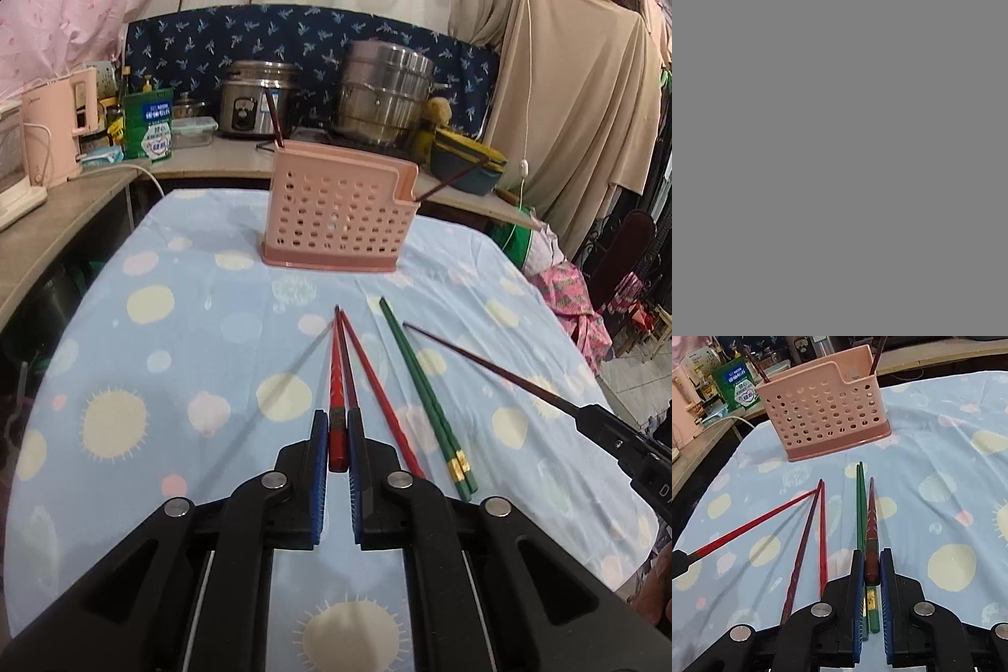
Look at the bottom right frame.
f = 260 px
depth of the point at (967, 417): 36.1 centimeters
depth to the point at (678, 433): 72.3 centimeters
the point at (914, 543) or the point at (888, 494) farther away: the point at (888, 494)
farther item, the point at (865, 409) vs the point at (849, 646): the point at (865, 409)
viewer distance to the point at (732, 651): 6.2 centimeters
